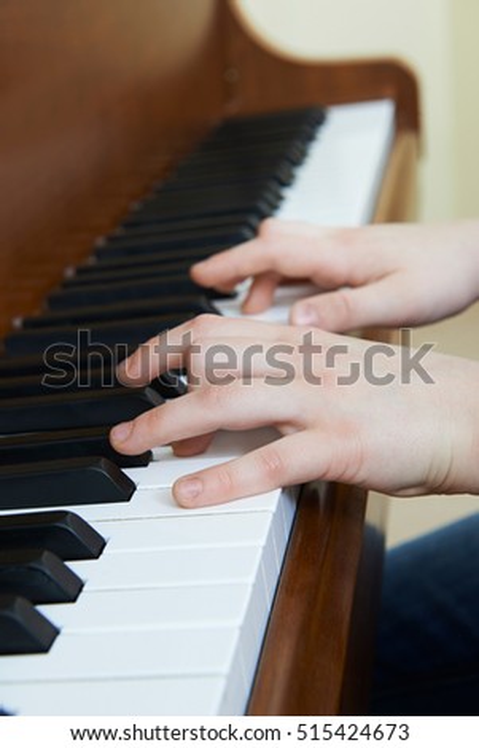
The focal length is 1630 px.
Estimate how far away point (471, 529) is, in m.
0.73
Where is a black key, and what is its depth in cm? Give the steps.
Pixel: (120, 307)
Edges: (21, 320), (207, 299)
Apparent size = √((207 - 21)² + (320 - 299)²) = 187 px
True size ≈ 8.3 cm
Depth = focal length × true size / apparent size = 1630 × 8.3 / 187 = 72.3 cm
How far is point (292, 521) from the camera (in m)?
0.56
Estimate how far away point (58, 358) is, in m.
0.68
